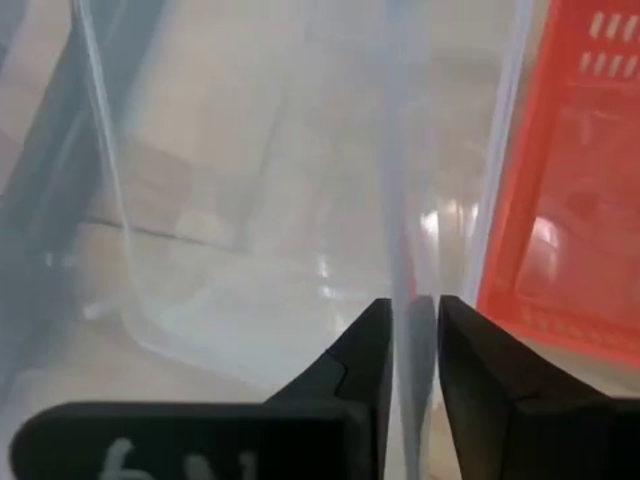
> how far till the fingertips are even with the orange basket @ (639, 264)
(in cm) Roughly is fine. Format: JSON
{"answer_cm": 14}
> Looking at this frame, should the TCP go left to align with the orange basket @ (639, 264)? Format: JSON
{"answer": false}
